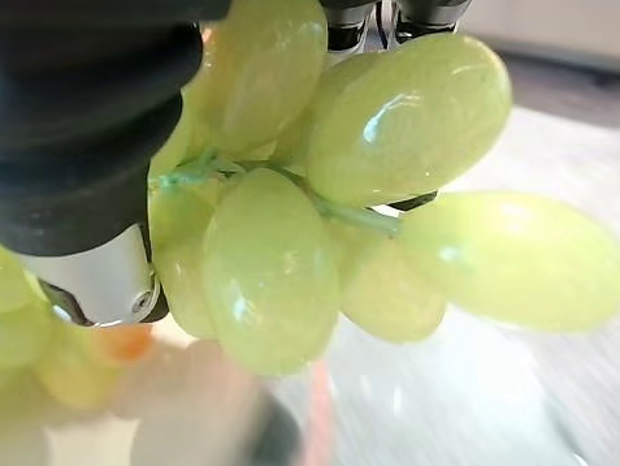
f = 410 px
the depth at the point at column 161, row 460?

5.4 inches.

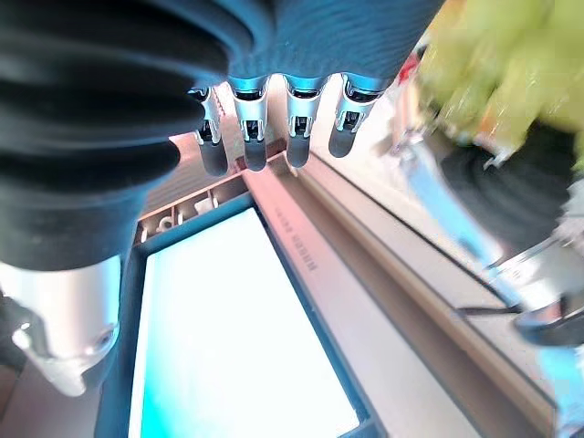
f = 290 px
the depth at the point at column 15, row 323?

2.4 inches.

